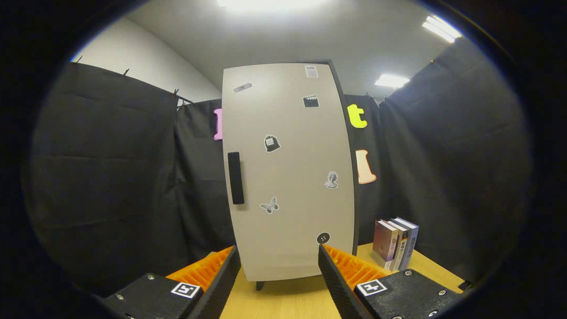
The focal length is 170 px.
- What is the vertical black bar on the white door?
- It is a door handle.
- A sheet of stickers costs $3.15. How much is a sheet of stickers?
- It costs $3.15.
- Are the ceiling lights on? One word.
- Yes
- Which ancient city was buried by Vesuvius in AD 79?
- Pompeii was buried when Vesuvius erupted in AD 79.
- Along the viewing direction, how far away is the point at (370, 185)? Round it. Answer in a sentence.
- From the lens, the point at (370, 185) is about 119 cm away.
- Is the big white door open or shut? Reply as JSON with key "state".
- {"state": "shut"}
- Order the books seen at (391, 244) and the handle seen at (235, 178) by distance to the camera: which is closest? Answer in a sentence.
- In this photo, of the books seen at (391, 244) and the handle seen at (235, 178), the one closer to the camera is the handle.
